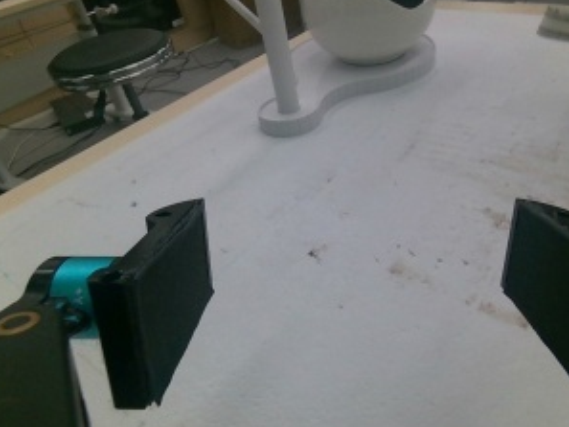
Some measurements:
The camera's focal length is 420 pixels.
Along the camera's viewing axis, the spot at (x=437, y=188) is 277 mm out.
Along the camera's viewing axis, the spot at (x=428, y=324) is 199 mm out.
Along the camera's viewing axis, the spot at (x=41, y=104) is 2088 mm out.
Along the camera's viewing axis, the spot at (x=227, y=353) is 208 mm out.
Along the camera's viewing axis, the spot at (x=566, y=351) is 76 mm out.
